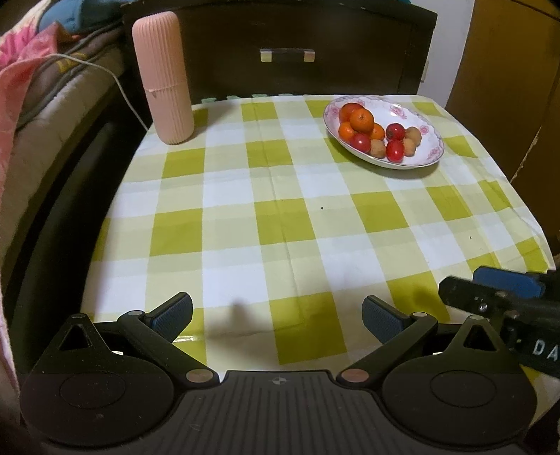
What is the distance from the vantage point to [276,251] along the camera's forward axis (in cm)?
24.7

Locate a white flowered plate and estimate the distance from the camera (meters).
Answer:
[429,125], 0.345 meters

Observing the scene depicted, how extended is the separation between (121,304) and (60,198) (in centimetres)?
14.5

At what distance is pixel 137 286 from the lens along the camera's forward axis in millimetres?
214

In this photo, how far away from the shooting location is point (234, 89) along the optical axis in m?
0.421

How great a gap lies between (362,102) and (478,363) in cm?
42.3

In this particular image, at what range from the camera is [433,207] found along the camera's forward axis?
0.948 feet

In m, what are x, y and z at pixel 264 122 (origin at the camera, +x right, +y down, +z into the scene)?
(-0.024, -0.161, 0.381)

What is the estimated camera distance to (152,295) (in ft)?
0.692

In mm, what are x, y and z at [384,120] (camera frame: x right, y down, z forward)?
(171, -177, 385)

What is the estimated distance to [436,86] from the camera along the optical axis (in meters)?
0.792

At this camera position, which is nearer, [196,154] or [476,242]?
[476,242]

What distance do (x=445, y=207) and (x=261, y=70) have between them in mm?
361

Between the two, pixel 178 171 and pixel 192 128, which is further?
pixel 192 128

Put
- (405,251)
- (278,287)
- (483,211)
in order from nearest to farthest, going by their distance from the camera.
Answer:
1. (278,287)
2. (405,251)
3. (483,211)

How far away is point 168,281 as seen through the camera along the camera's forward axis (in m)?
0.221

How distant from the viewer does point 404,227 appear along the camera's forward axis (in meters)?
0.271

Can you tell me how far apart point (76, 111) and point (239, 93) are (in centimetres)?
28.2

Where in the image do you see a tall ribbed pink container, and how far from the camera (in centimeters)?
(162, 77), 25.8 centimeters
